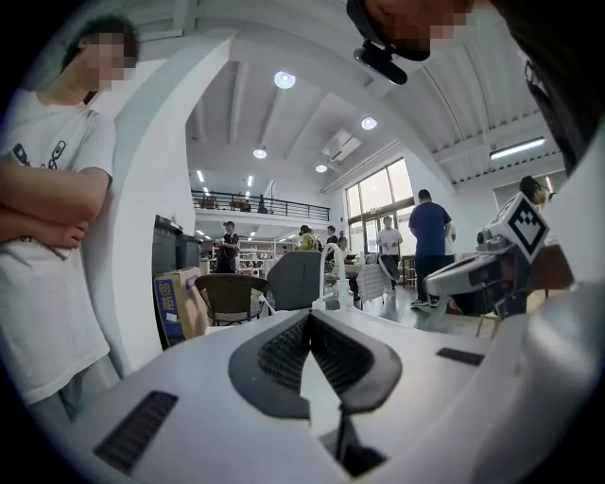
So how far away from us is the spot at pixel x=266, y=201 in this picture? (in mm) 6283 mm
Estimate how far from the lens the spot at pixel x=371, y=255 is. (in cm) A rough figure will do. 208 cm
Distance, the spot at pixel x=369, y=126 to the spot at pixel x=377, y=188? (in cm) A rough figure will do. 242 cm
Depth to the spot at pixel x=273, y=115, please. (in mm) 3900 mm
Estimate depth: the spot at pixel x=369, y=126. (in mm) 3595 mm
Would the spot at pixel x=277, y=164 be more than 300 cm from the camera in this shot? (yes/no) yes
